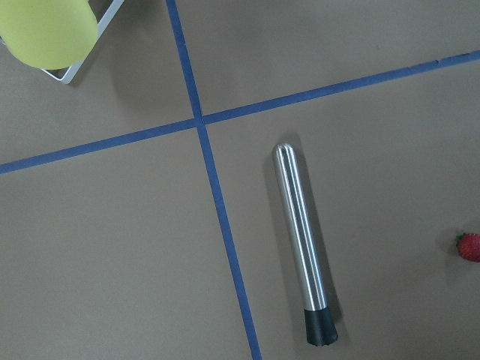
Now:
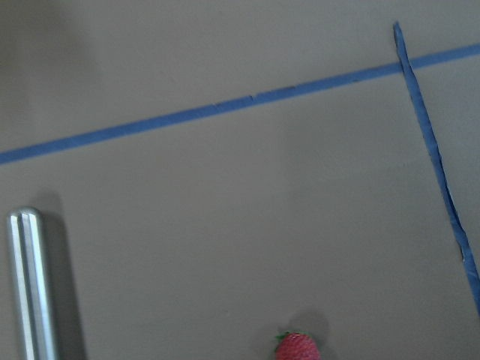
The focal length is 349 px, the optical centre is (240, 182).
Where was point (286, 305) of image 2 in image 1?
[461, 214]
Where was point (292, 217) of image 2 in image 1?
[467, 152]
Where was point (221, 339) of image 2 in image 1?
[416, 237]
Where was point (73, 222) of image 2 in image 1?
[310, 154]
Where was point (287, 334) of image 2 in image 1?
[465, 234]
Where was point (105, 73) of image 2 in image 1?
[328, 42]
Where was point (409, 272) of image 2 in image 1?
out of view
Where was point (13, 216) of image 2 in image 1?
[276, 149]
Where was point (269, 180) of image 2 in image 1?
[450, 125]
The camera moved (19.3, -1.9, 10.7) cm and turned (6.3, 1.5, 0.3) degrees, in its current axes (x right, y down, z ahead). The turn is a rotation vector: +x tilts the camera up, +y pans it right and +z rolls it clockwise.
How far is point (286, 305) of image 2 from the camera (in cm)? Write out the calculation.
In image 1: (461, 214)
Lens distortion: small
Corrected for the turn = (461, 214) rotated by (-6.3, -1.5, -0.3) degrees = (452, 251)
Disparity in x = 452 - 286 = 166 px
Pixels from centre = 452 - 240 = 212 px
Depth = (focal length * move right - pixels from centre * move ahead) / disparity = (349 * 19.3 - 212 * 10.7) / 166 = (6735.7 - 2268.4) / 166 = 4467.3 / 166 = 26.9 cm
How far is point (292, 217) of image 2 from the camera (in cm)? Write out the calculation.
In image 1: (467, 152)
Lens distortion: small
Corrected for the turn = (467, 152) rotated by (-6.3, -1.5, -0.3) degrees = (453, 189)
Disparity in x = 453 - 292 = 161 px
Pixels from centre = 453 - 240 = 213 px
Depth = (focal length * move right - pixels from centre * move ahead) / disparity = (349 * 19.3 - 213 * 10.7) / 161 = (6735.7 - 2279.1) / 161 = 4456.6 / 161 = 27.7 cm
